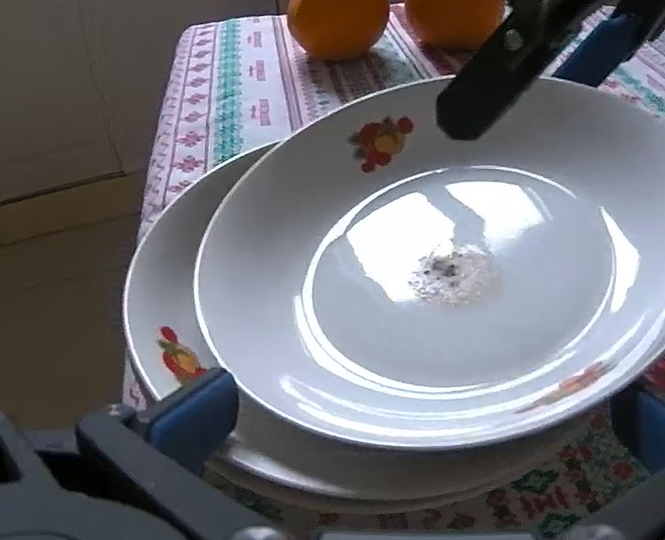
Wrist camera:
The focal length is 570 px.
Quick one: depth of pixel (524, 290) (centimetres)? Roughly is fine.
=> The camera is 17 centimetres from pixel (524, 290).
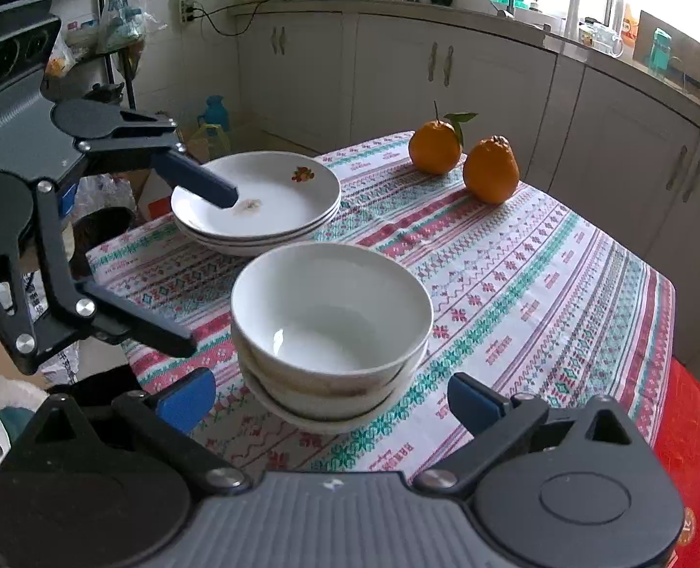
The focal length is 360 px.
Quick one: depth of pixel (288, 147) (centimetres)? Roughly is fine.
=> The camera is 174 centimetres from pixel (288, 147).
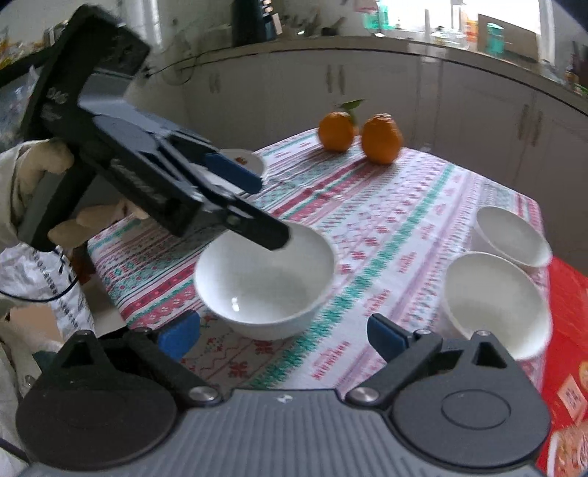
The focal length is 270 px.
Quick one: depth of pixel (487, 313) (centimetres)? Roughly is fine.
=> The camera is 20 centimetres from pixel (487, 313).
